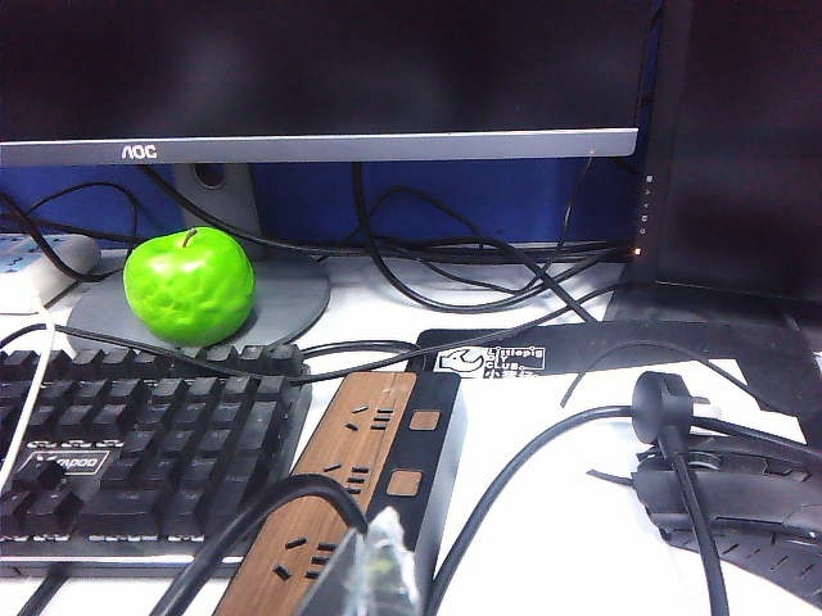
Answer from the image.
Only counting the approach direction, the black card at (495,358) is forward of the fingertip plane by 255 mm.
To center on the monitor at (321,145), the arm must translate left.
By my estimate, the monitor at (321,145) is 362 mm from the camera.
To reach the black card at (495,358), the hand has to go right.
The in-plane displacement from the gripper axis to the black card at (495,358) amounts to 55 mm right and 154 mm down.
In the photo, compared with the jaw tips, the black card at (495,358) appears higher.
